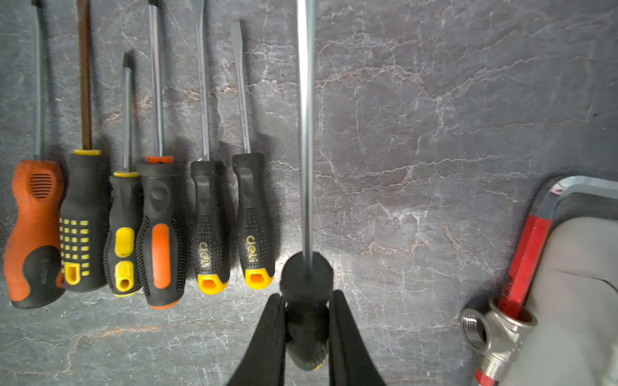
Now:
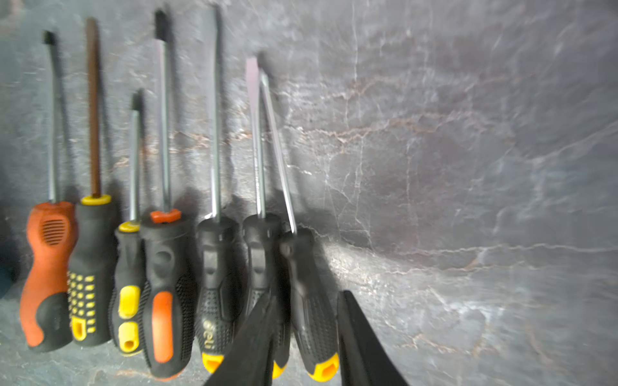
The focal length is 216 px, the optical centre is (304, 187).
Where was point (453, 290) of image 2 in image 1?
[393, 201]
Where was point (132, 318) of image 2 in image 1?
[128, 257]
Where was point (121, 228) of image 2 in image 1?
[115, 174]
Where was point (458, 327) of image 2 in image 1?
[399, 231]
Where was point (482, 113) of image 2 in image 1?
[402, 66]
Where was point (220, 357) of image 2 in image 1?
[214, 276]
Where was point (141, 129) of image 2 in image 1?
[133, 86]
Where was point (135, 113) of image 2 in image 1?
[128, 70]
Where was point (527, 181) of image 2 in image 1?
[434, 114]
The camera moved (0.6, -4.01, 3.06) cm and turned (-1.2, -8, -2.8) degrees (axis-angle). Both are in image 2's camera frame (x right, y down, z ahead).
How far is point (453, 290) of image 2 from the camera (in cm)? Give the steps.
Match in image 1: (393, 201)
Lens distortion: small
With the camera's turn undone = (393, 201) rotated by (1.2, 8, 2.8) degrees = (430, 203)
Shift in y = 203 − 290 = -87 px
Pixels from centre = 203 − 187 = 16 px
Depth = (focal length × move down − pixels from centre × move ahead) ÷ shift = (216 × (-4.01) − 16 × 3.06) ÷ (-87) = (-866.16 − 48.96) ÷ (-87) = -915.12 ÷ (-87) = 10.5 cm
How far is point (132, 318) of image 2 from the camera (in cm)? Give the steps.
Match in image 1: (128, 257)
Lens distortion: small, but non-square pixels can throw off triangulation
Estimated depth ≈ 13.5 cm
